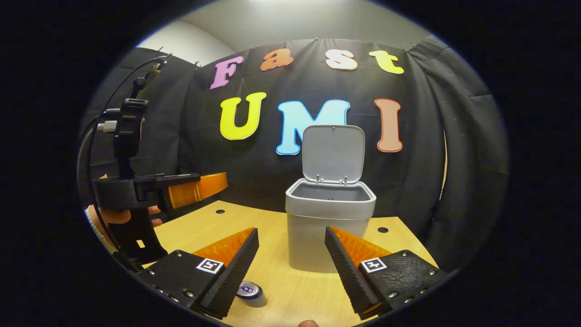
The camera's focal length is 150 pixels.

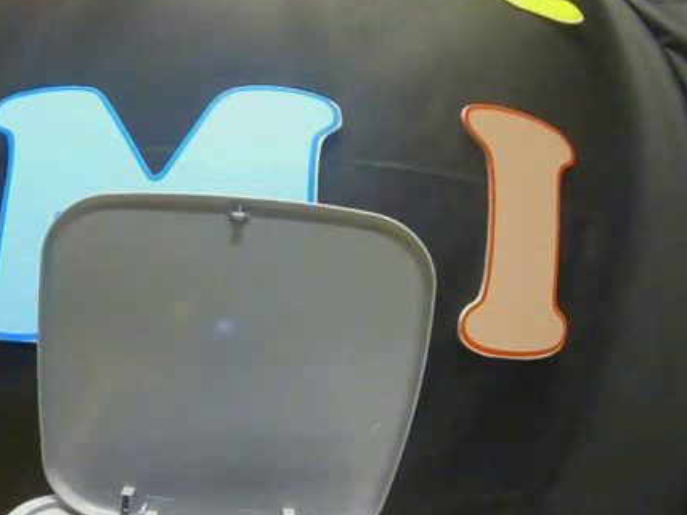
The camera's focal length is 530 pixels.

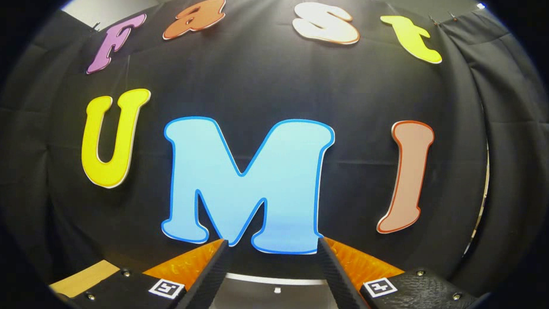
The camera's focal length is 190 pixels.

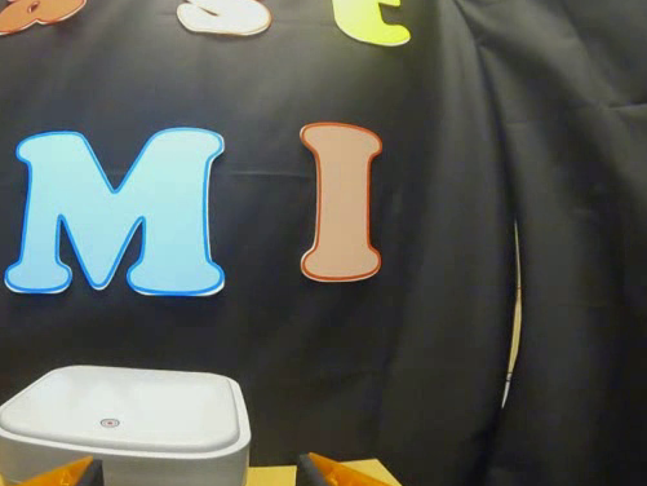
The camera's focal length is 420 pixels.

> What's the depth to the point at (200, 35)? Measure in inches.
27.3 inches.
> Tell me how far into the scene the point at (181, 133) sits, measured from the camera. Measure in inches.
24.9 inches.
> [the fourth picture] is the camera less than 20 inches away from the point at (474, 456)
No.
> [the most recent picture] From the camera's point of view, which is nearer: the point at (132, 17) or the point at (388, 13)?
The point at (132, 17).
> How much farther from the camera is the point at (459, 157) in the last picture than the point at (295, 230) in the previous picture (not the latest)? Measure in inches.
17.9 inches.
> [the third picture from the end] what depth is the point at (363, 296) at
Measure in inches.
10.0 inches.
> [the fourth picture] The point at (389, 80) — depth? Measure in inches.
31.3 inches.
